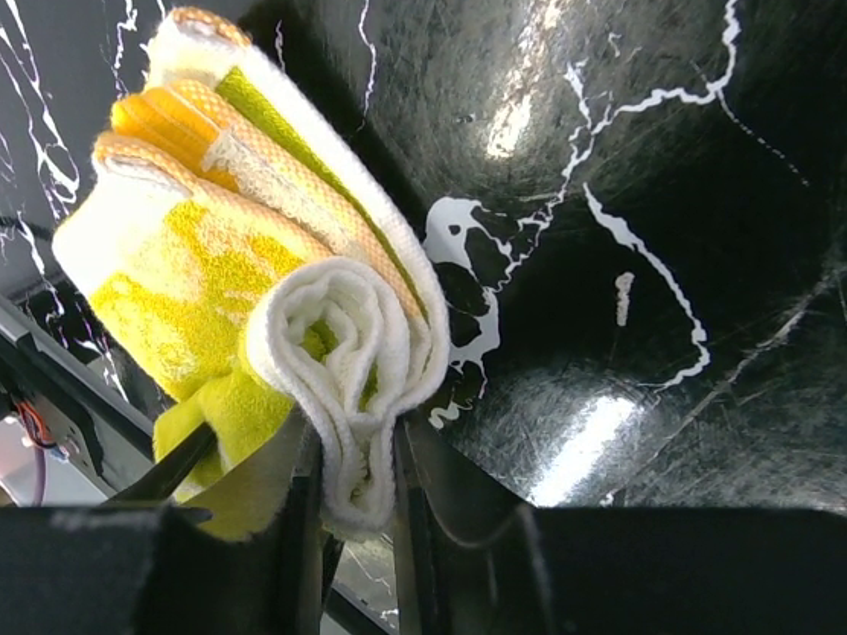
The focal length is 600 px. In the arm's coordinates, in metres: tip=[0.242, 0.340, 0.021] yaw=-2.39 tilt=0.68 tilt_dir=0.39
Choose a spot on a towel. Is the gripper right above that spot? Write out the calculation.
Towel: pixel (209, 230)
Going straight down, the gripper lands at: (389, 372)
Gap right in the image: about -0.035 m
Gap up in the image: about 0.041 m
Image right, in the arm's axes = (cos(yaw), sin(yaw)) = (cos(-2.39), sin(-2.39)) = (-0.731, -0.683)
Image up, in the arm's axes = (-sin(yaw), cos(yaw)) = (0.683, -0.731)
Move = gap right * image right + gap up * image up = -0.035 * (-0.731, -0.683) + 0.041 * (0.683, -0.731) = (0.054, -0.006) m
New position = tip + move = (0.242, 0.340) + (0.054, -0.006) = (0.296, 0.334) m
Distance to move = sqrt(0.054^2 + (-0.006)^2) = 0.054 m
Lined up (within 0.02 m)? 0.054 >= 0.02, so no
